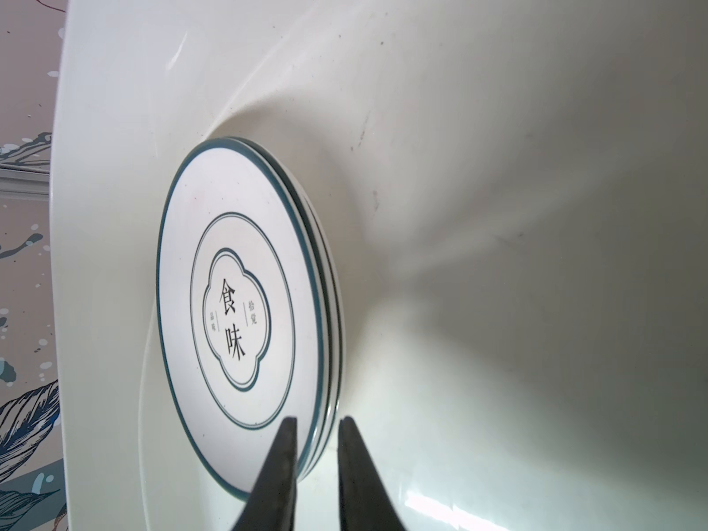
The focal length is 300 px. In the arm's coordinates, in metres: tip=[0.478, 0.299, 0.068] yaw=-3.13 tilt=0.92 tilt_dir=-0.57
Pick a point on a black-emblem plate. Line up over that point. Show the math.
Black-emblem plate: pixel (243, 312)
Where the gripper would land: (387, 390)
Error right in the picture ≈ -0.081 m
Error up in the picture ≈ 0.022 m
Picture right, in the arm's axes = (cos(yaw), sin(yaw)) = (cos(-3.13), sin(-3.13)) = (-1.000, -0.012)
Picture up, in the arm's axes = (-sin(yaw), cos(yaw)) = (0.012, -1.000)
Move = error right * picture right + error up * picture up = -0.081 * (-1.000, -0.012) + 0.022 * (0.012, -1.000) = (0.081, -0.021) m
New position = tip + move = (0.478, 0.299) + (0.081, -0.021) = (0.559, 0.278) m
Distance to move = sqrt(0.081^2 + (-0.021)^2) = 0.084 m
Lined up to begin with (within 0.02 m)? 0.084 >= 0.02, so no
